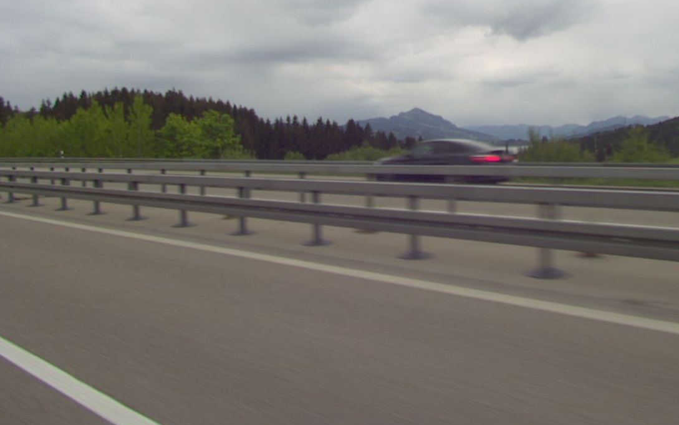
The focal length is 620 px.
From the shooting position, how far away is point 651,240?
607 cm

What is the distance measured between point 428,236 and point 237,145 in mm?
47570

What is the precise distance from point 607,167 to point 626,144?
21.8 meters

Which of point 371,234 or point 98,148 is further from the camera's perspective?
point 98,148

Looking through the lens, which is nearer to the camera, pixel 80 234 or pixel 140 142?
pixel 80 234

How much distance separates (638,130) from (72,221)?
2393cm

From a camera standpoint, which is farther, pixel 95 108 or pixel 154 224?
pixel 95 108

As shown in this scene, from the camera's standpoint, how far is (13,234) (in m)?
12.2

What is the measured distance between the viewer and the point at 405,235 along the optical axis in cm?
1010

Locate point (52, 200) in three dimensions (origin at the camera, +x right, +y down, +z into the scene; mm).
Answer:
(-8775, -418, 19905)

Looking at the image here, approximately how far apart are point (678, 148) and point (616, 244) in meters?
24.9

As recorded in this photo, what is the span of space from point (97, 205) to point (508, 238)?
13.5 meters

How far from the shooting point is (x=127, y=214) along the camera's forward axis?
15268 millimetres

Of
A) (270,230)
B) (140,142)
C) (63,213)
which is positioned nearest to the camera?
(270,230)

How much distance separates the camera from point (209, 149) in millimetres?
54777

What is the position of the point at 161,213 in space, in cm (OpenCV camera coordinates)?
(-418, -2, 1514)

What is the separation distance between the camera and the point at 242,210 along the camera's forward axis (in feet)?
35.5

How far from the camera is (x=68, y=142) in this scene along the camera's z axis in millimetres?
65864

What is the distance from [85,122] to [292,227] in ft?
189

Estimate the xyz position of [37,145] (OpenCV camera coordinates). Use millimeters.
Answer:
(-33022, -7367, 70703)

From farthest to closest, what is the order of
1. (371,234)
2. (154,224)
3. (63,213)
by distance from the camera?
(63,213)
(154,224)
(371,234)

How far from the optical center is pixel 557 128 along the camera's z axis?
2717 centimetres

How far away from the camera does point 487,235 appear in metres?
7.32
